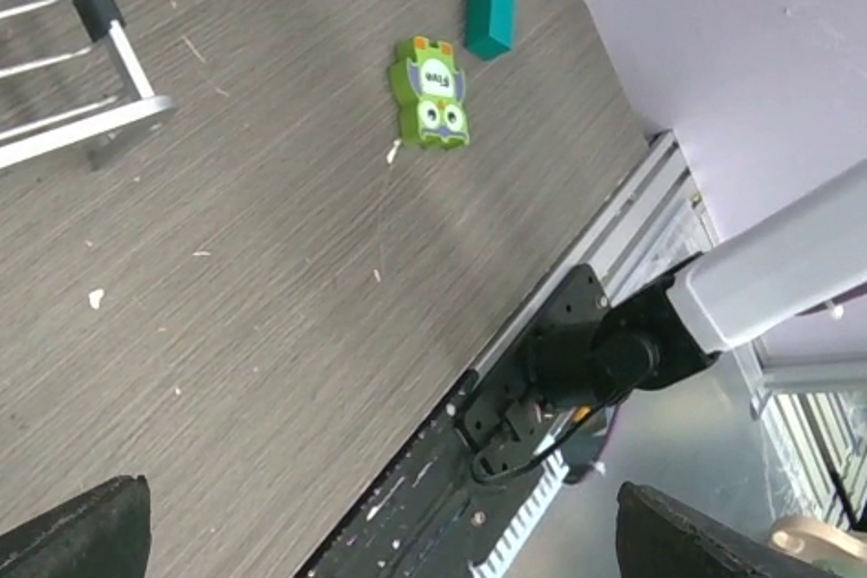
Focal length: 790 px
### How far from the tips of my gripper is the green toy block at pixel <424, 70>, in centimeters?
It measures 44.5 centimeters.

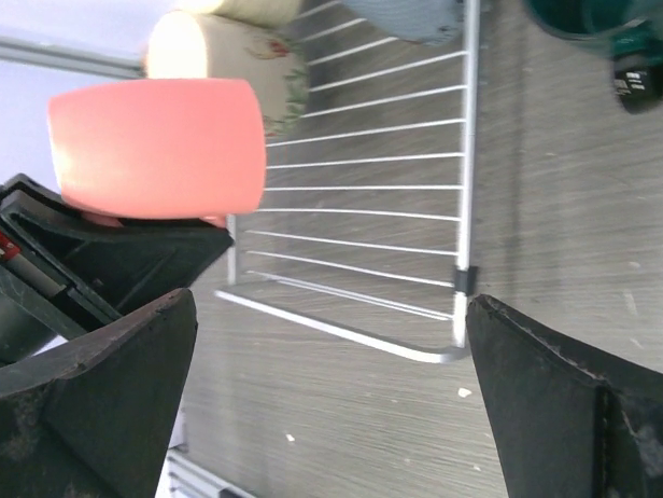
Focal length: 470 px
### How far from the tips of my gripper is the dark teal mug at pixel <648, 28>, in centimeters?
It measures 20.7 centimeters.

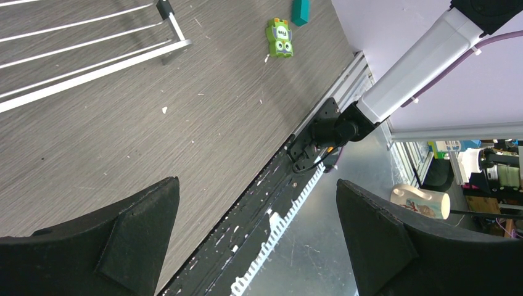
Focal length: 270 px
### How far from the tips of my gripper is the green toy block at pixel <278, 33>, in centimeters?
It measures 43.5 centimeters.

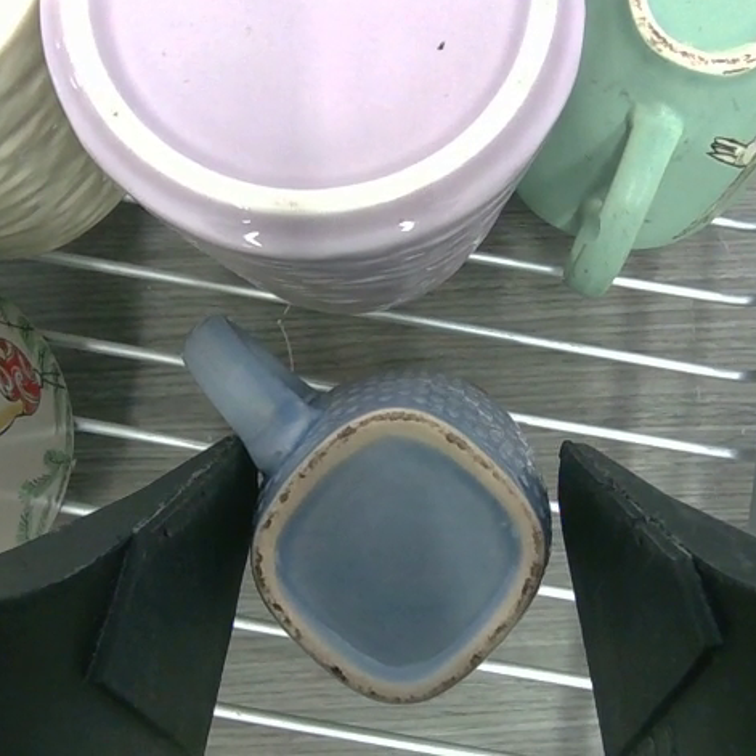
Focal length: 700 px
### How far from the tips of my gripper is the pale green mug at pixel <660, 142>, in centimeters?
It measures 9.4 centimeters.

